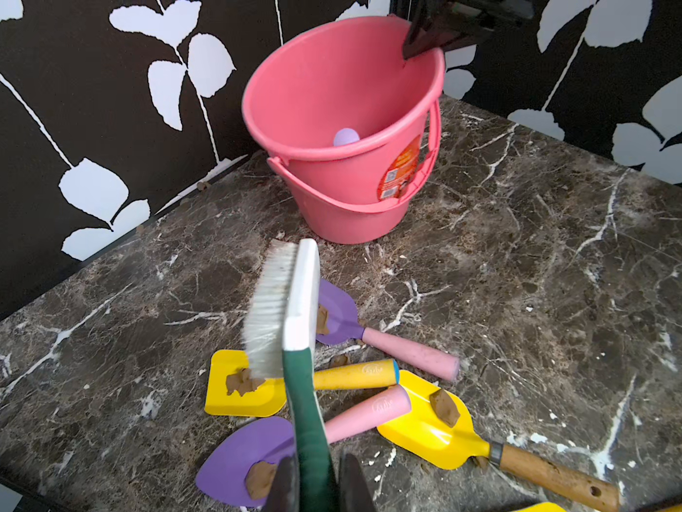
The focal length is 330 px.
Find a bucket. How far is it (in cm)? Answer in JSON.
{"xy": [336, 80], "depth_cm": 42.3}
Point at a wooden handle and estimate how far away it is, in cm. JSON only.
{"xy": [577, 485], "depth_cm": 26.3}
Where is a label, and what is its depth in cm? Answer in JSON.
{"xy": [402, 169], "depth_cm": 34.3}
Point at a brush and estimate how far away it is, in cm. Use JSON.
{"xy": [285, 342], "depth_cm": 11.9}
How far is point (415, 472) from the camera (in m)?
0.309
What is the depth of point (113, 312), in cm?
43.4
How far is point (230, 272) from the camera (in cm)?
45.4
